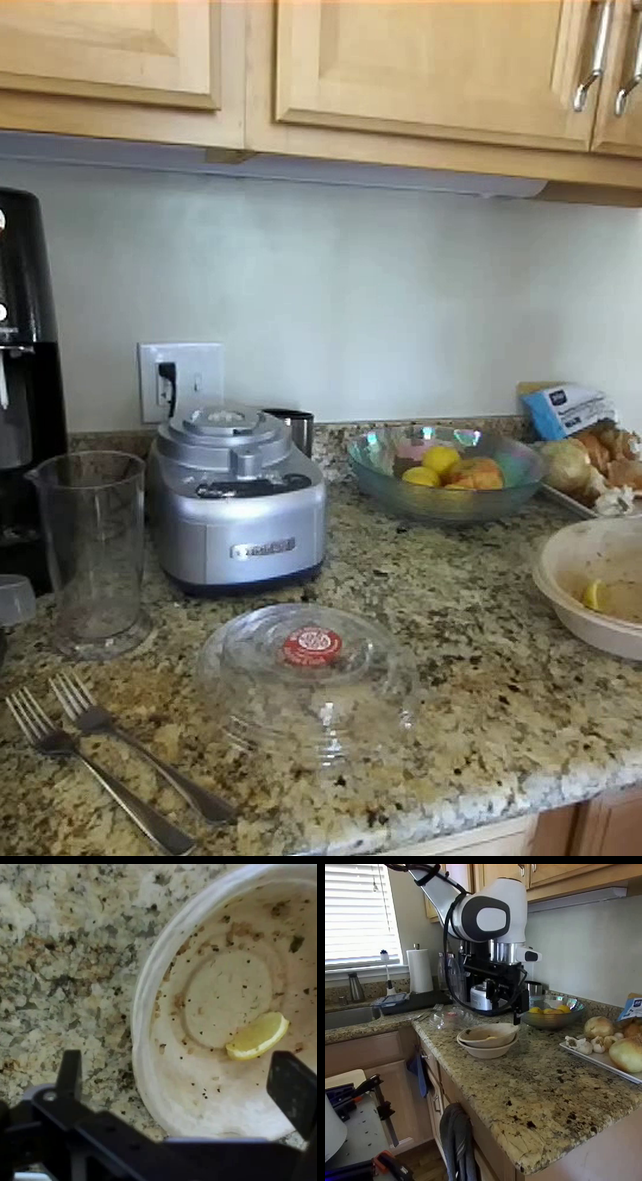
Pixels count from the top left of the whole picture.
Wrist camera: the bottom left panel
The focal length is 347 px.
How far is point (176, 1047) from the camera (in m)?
0.286
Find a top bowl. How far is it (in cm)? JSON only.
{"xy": [228, 992], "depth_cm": 28.0}
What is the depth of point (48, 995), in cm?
28.9
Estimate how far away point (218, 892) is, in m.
0.199
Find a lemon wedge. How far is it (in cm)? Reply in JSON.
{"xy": [256, 1036], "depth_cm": 28.9}
